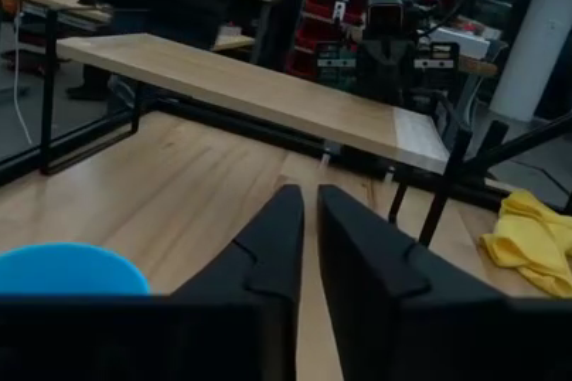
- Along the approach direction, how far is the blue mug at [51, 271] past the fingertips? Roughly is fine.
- Looks like 11 cm.
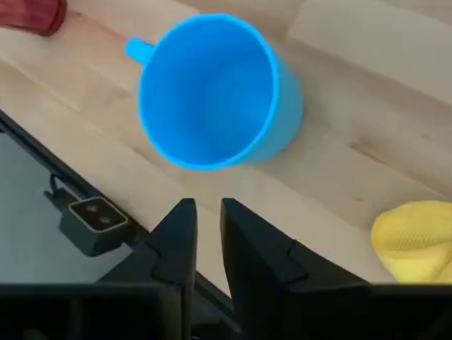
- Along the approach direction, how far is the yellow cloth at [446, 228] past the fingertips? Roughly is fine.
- Looks like 8 cm.
